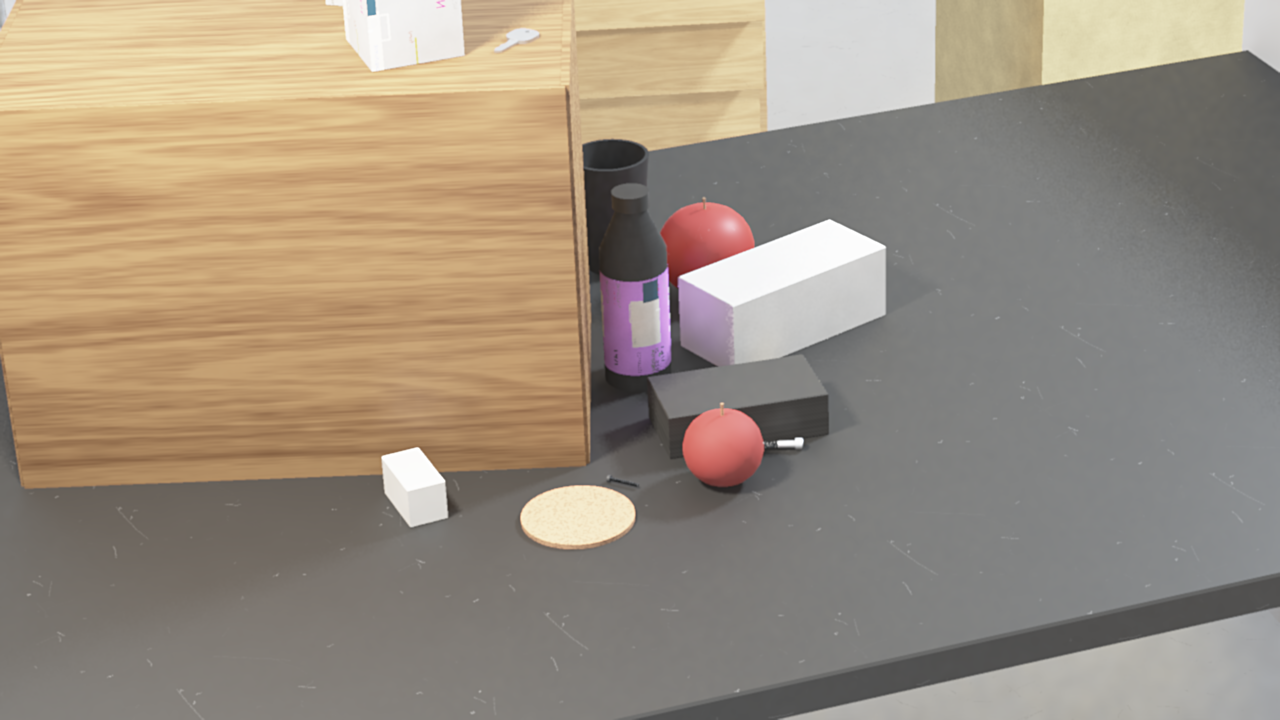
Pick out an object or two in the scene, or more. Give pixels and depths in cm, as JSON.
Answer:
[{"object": "key", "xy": [518, 39], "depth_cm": 218.8}, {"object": "block", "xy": [414, 487], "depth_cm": 217.1}]

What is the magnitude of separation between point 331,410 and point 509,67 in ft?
0.993

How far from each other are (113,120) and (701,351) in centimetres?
54.8

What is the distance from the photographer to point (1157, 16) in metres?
3.735

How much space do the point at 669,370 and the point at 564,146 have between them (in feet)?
0.996

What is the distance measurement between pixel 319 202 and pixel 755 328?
1.342 ft

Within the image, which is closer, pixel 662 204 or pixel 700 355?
pixel 700 355

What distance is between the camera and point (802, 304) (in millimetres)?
2395

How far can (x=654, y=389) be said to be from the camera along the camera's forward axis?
2.284 m

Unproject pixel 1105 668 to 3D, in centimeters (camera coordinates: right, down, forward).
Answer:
(48.9, 32.4, 305.2)

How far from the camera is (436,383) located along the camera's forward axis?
2.221 m

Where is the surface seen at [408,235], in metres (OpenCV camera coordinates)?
(-0.172, -0.093, 2.162)

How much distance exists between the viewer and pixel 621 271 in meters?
2.311

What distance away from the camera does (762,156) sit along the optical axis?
2.765 meters

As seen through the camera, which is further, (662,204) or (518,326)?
(662,204)

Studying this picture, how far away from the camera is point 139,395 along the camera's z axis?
222.2 centimetres

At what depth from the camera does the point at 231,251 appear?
7.107 feet
